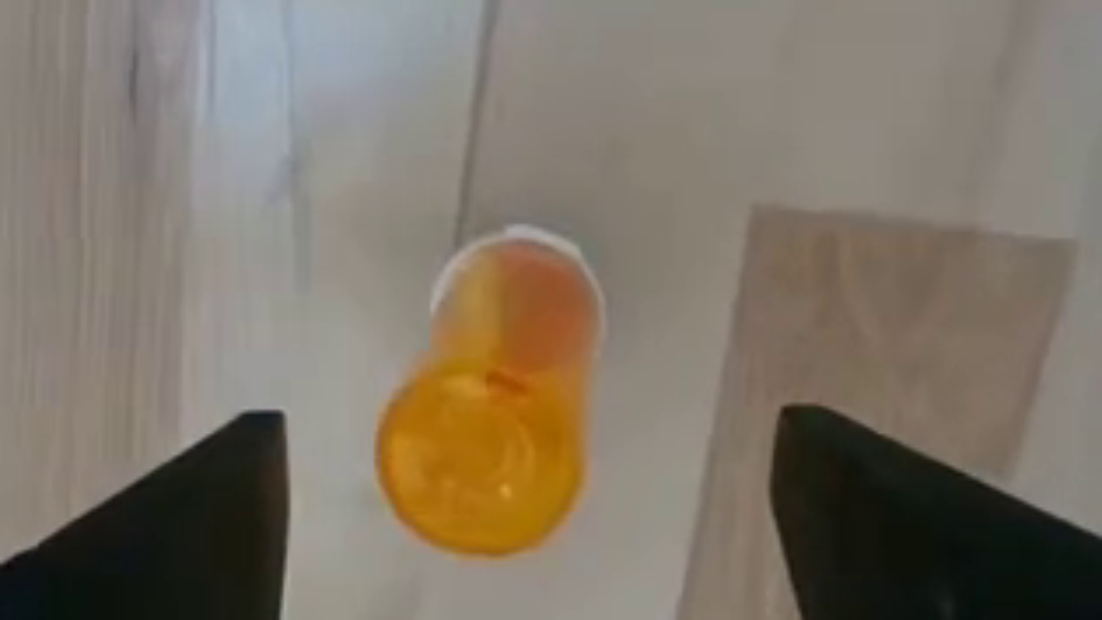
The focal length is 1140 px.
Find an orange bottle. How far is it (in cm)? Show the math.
Location: (481, 432)
Edges: (410, 379), (584, 402)
Size in the image = sqrt((584 - 410)^2 + (402 - 379)^2) = 176 px
Actual size: about 1.9 cm
Depth = focal length * actual size / size in the image = 1140 * 1.9 / 176 = 12.3 cm
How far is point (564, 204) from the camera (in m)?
0.173
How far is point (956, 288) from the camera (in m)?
0.167
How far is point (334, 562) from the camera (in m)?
0.193
